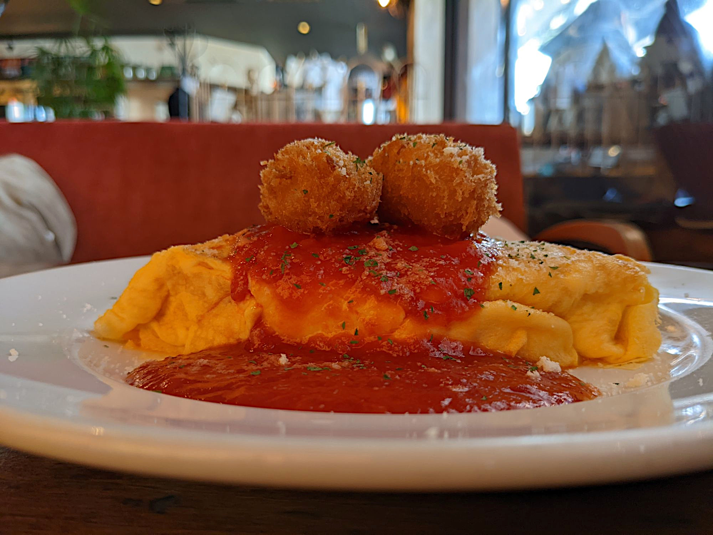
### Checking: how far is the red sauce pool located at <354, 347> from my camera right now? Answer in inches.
9.9

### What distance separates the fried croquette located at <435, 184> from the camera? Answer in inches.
10.8

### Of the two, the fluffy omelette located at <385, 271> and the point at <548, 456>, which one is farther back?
fluffy omelette located at <385, 271>

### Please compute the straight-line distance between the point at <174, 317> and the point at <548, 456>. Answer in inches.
6.1

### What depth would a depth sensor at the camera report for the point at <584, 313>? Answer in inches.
10.8

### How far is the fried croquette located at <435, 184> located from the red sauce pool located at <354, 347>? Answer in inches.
2.4

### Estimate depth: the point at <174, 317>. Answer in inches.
11.0

